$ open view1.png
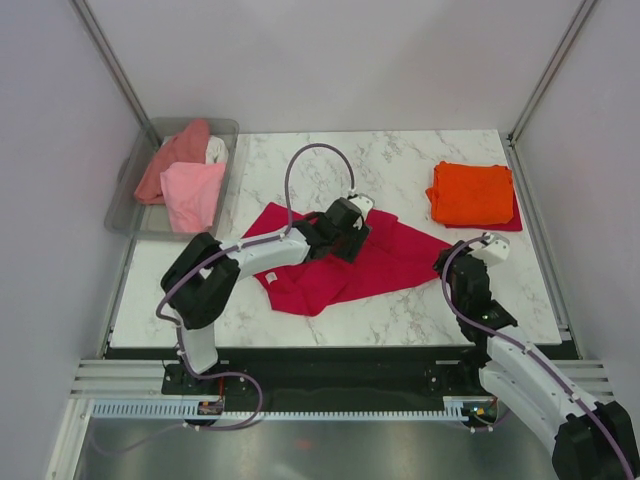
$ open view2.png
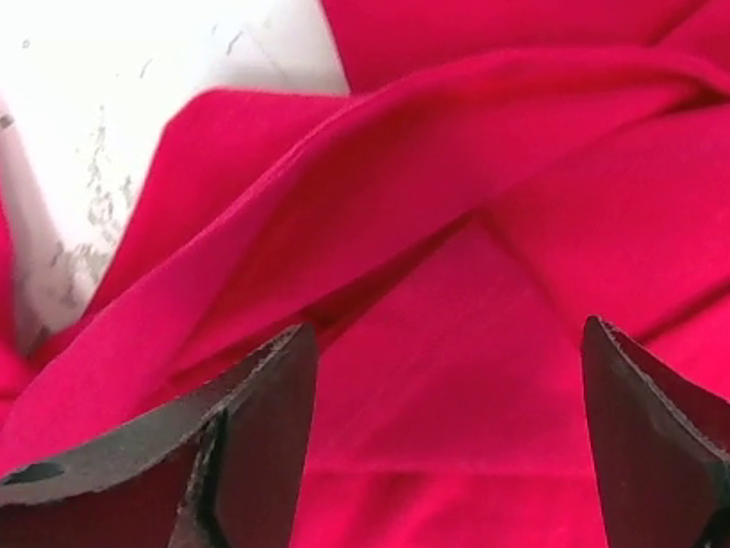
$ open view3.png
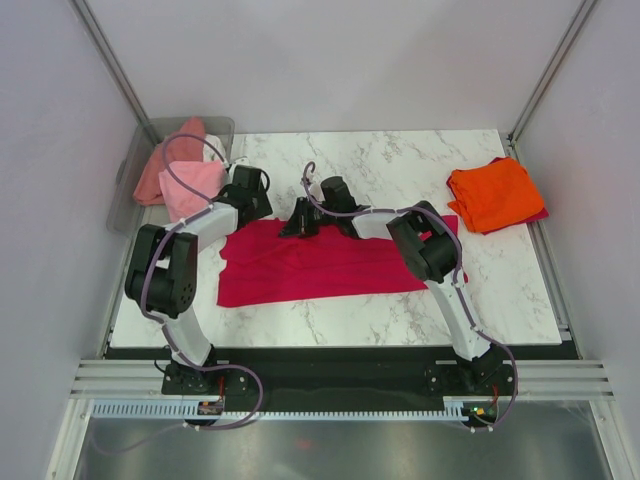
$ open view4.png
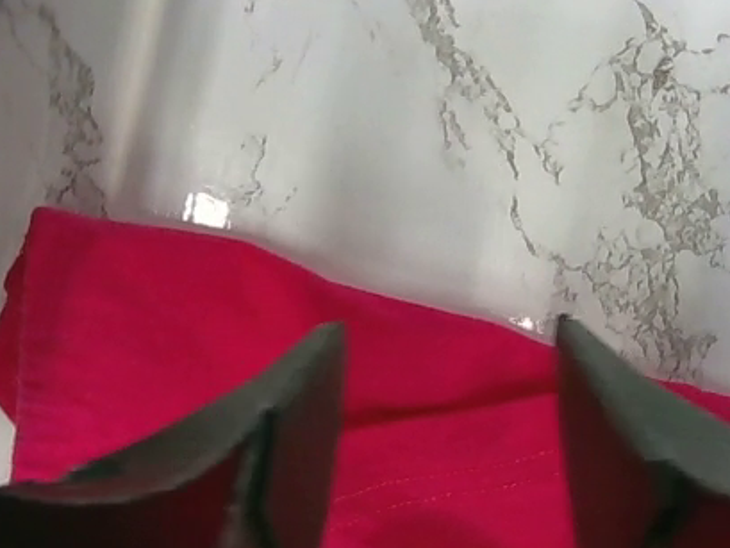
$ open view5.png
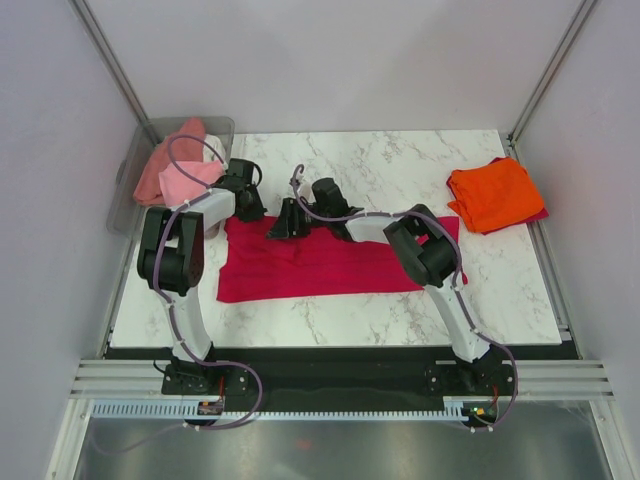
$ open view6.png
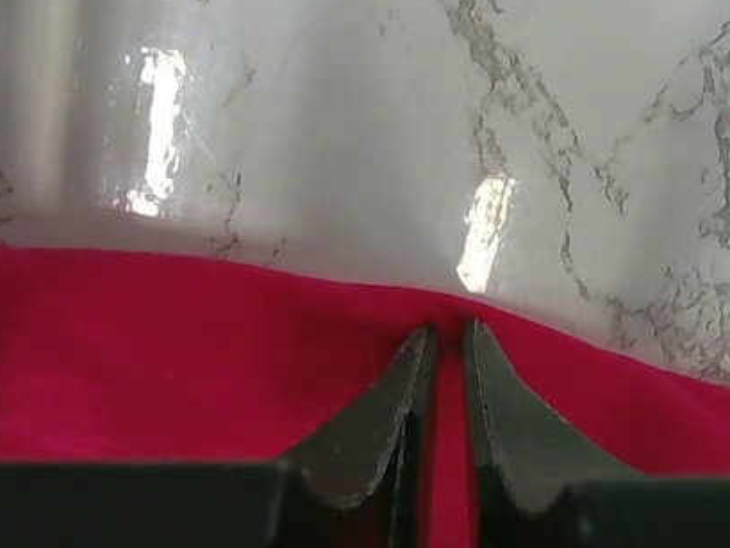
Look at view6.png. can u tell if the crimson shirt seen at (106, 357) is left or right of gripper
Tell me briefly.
The crimson shirt seen at (106, 357)? left.

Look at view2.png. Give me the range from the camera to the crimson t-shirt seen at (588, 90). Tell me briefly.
15.2 cm, roughly.

